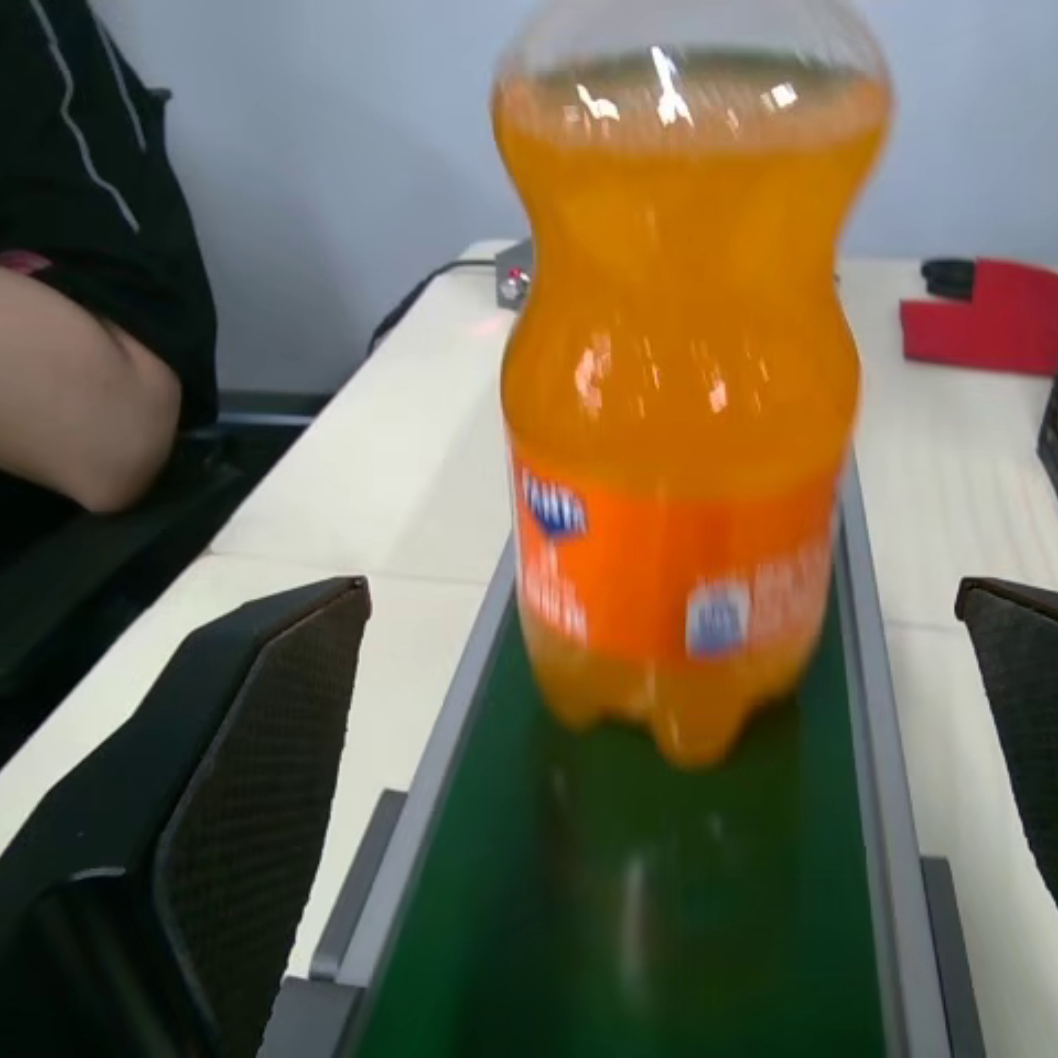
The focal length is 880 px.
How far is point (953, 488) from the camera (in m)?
0.383
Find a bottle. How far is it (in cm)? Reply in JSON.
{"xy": [695, 428], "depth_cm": 14.2}
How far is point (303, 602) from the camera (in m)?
0.088
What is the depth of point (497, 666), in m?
0.200
